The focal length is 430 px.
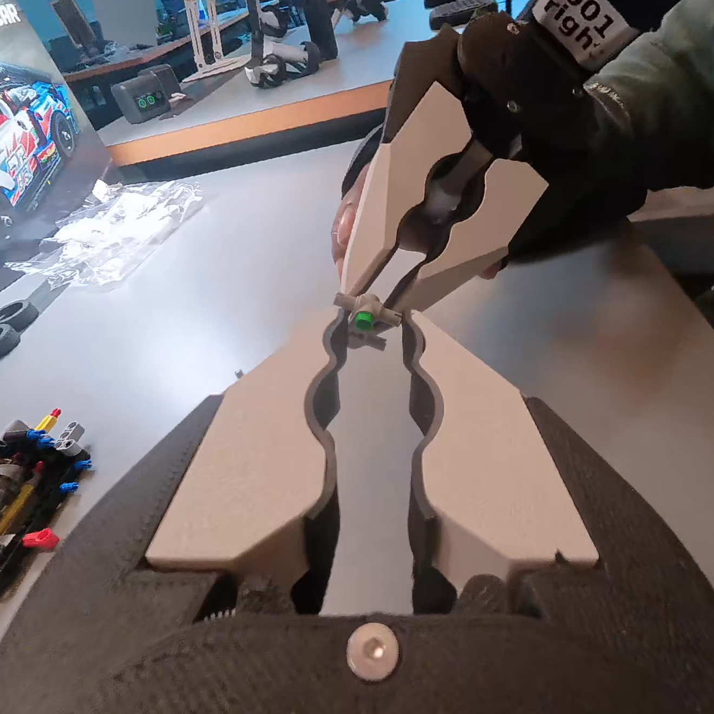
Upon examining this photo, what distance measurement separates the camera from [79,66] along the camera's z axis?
3.259m

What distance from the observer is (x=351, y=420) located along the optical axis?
26.0 cm

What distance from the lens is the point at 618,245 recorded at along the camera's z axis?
0.317 meters

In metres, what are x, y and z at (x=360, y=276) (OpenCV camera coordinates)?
(0.002, -0.028, 0.151)

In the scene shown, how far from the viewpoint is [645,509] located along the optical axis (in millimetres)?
69

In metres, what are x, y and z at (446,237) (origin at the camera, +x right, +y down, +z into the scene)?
(0.035, -0.046, 0.163)

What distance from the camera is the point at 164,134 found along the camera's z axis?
66.8 cm

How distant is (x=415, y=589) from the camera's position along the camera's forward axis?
0.184 m

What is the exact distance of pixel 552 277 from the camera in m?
0.311

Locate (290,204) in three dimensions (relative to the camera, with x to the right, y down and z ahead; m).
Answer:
(-0.078, -0.184, 0.525)

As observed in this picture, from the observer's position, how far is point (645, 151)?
0.314 m

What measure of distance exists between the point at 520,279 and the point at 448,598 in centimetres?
22.6

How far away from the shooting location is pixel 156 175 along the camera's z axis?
734 millimetres

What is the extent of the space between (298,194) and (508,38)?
1.258ft
